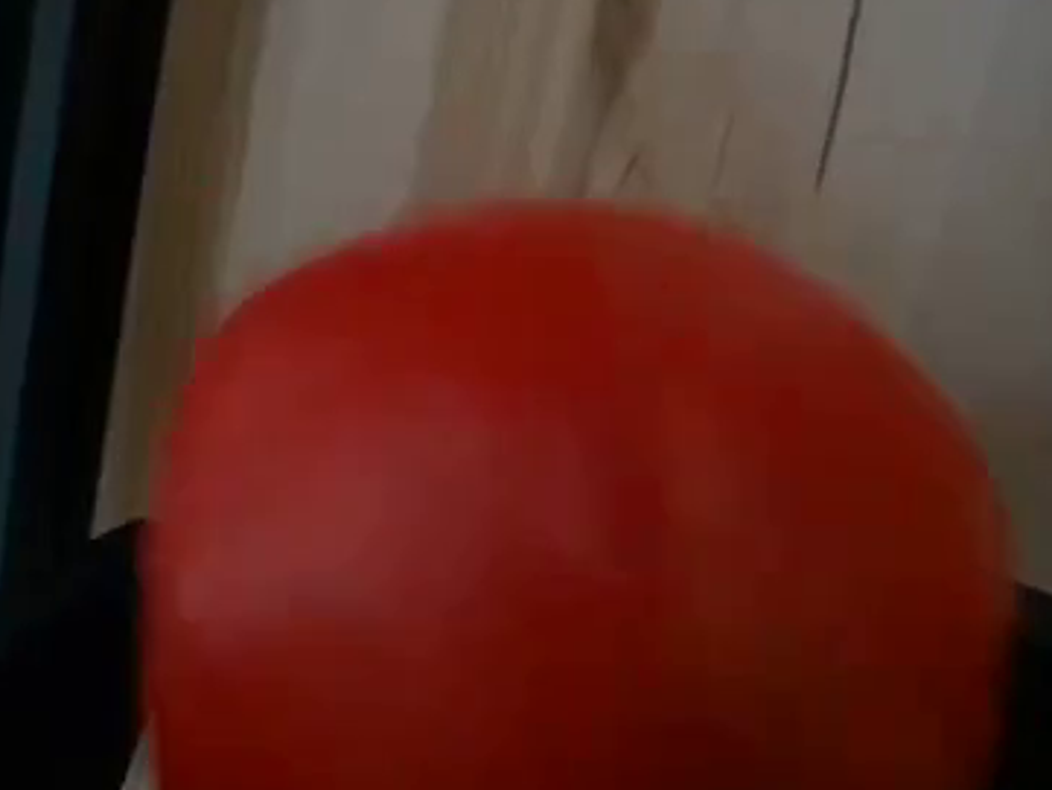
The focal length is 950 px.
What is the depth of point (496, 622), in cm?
6.4
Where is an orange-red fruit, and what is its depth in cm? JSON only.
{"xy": [581, 590], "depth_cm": 6.3}
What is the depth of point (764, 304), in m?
0.074
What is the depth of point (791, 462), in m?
0.067
